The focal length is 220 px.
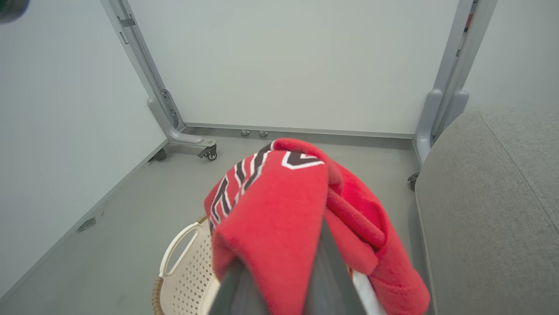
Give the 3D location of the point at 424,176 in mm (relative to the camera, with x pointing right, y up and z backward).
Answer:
(295, -40, -433)

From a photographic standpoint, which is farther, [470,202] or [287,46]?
[287,46]

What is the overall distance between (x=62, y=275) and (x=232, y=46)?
0.78 meters

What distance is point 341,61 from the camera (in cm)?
60.3

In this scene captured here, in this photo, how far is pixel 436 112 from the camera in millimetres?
606

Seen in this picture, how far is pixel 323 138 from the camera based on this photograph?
84.5 cm

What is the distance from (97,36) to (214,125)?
1.463 ft

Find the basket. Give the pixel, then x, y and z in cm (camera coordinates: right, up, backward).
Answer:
(184, 263), at (-17.7, -19.8, -39.3)

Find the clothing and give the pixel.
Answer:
(270, 205)

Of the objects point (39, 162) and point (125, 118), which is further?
point (125, 118)

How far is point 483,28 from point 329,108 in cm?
41.0

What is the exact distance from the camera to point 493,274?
0.21m

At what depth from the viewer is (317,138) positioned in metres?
0.85

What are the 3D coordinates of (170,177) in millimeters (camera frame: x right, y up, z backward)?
(-395, -77, -772)

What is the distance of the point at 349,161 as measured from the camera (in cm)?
72.7

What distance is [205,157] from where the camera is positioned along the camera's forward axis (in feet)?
2.75

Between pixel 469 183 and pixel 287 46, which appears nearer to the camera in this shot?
pixel 469 183

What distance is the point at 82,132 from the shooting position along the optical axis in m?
0.55

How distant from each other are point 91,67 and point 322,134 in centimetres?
71.3
